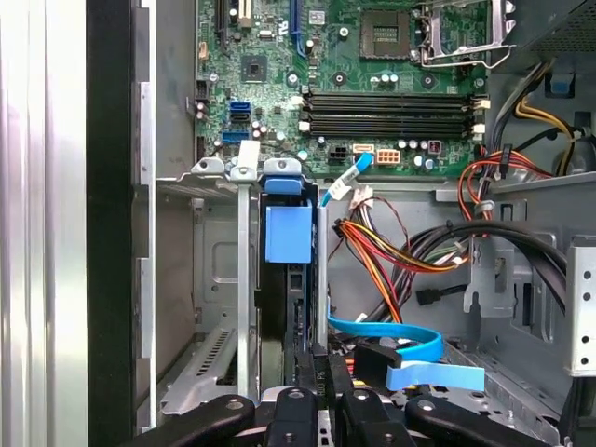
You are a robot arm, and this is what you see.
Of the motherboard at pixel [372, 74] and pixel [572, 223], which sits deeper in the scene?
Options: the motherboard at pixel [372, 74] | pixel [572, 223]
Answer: the motherboard at pixel [372, 74]
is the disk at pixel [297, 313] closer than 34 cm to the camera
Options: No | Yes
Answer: Yes
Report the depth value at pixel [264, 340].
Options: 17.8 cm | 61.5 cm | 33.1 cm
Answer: 17.8 cm
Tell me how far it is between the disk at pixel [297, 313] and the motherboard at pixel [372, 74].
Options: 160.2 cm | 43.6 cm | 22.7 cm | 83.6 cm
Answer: 22.7 cm
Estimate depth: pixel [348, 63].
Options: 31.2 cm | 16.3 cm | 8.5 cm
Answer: 31.2 cm
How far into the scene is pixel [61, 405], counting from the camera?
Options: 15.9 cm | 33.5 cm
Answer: 33.5 cm
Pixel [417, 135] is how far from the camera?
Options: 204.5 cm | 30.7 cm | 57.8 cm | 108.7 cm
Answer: 30.7 cm
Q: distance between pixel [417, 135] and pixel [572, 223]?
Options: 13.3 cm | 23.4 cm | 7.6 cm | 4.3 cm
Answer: 13.3 cm
